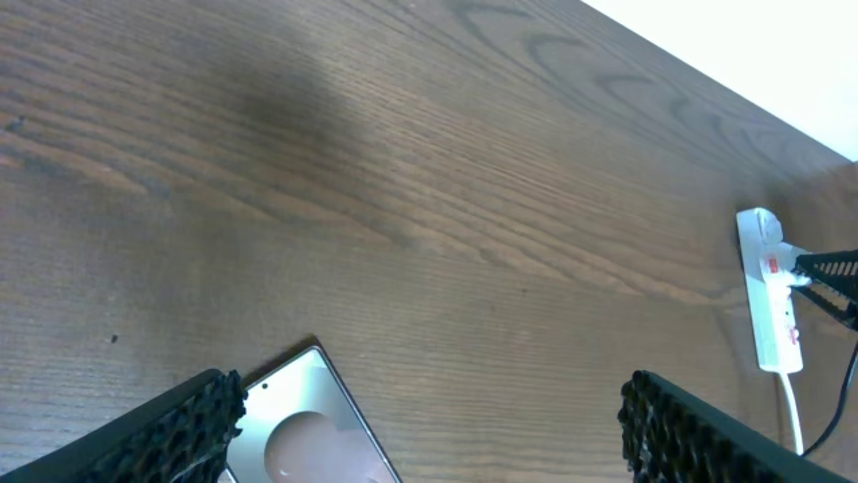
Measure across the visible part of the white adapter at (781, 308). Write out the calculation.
Physical size ≈ 20.2 cm
Edges: (767, 210), (791, 372)
Size in the image = √((791 − 767)² + (372 − 210)²) = 164 px
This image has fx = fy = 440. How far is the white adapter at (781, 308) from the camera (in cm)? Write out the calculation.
Depth = focal length × physical size ÷ size in the image = 440 × 20.2 ÷ 164 = 54.2 cm
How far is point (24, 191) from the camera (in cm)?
23.4
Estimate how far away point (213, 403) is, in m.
0.089
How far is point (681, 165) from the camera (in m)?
0.546
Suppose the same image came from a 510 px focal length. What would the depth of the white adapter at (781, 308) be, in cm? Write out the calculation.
Depth = focal length × physical size ÷ size in the image = 510 × 20.2 ÷ 164 = 62.8 cm
